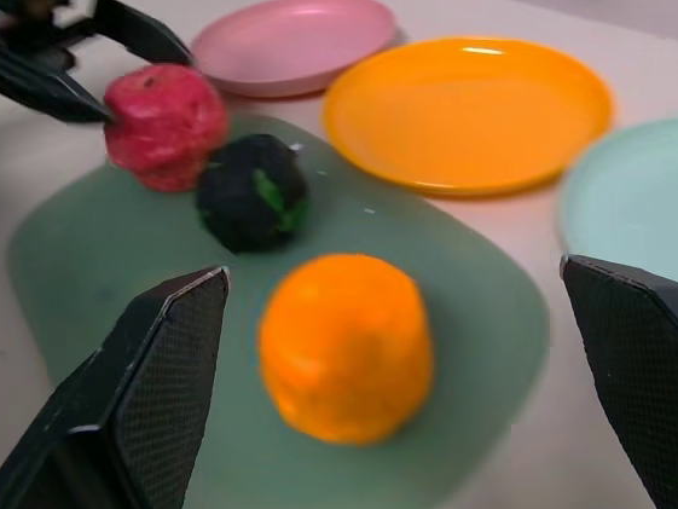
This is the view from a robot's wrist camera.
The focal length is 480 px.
Question: How far from the camera would you say the surface at (368, 155) is?
Answer: Maybe 32.3 cm.

Question: which is nearer, the surface at (529, 5) or the surface at (409, 503)
Answer: The surface at (409, 503) is closest.

Question: Looking at this photo, what's the depth of the surface at (342, 227)?
Answer: It's 28.0 cm away.

Question: Camera-to-surface at (183, 155) range?
Answer: Around 28.9 cm.

Question: What is the depth value of the surface at (673, 423)?
Answer: Somewhere near 6.6 cm.

Question: The surface at (109, 24) is how far from the camera?
Answer: Roughly 32.1 cm from the viewpoint.

Question: Find the real distance, not the image one, between the surface at (409, 503) and the surface at (109, 24).
Answer: Looks like 33.9 cm.

